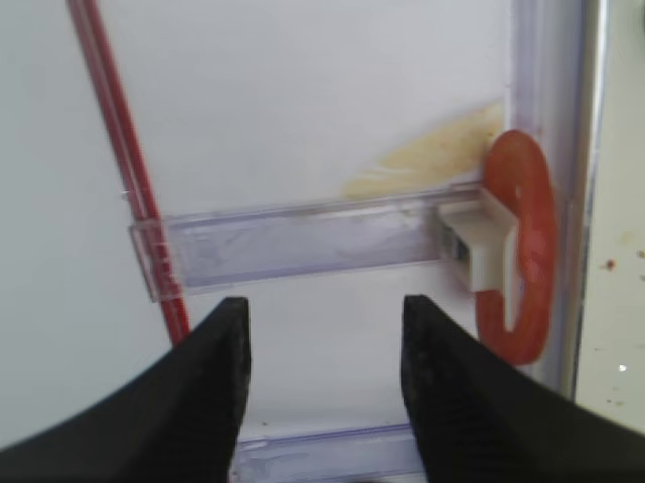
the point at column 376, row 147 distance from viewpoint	8.3 inches
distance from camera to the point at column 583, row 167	8.4 inches
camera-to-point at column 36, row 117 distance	7.9 inches
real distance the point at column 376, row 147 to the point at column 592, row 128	3.6 inches
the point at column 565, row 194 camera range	8.6 inches
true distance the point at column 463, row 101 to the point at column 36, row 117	6.8 inches
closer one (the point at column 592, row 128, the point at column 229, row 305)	the point at column 229, row 305
